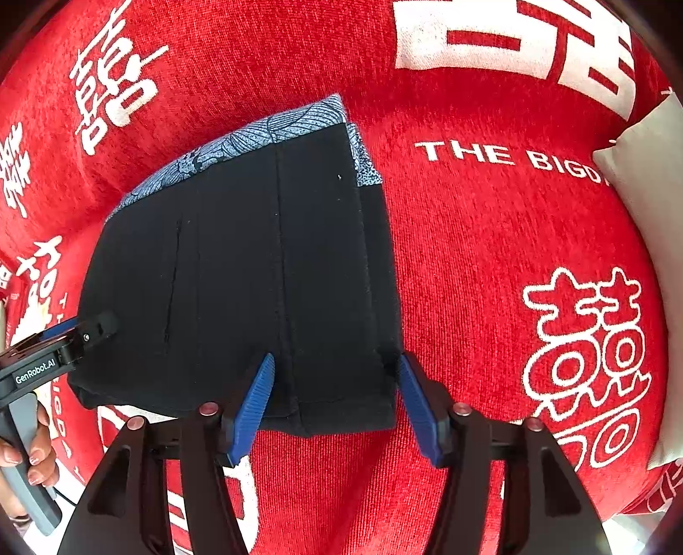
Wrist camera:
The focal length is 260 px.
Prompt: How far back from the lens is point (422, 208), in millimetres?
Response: 191 mm

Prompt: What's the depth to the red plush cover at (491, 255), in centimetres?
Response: 17.0 cm

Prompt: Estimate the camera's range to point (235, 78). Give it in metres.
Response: 0.161 m

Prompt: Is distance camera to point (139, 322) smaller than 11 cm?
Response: no

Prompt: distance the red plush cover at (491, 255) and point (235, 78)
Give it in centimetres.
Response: 24.6 cm

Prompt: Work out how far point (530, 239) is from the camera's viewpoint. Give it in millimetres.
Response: 168 mm

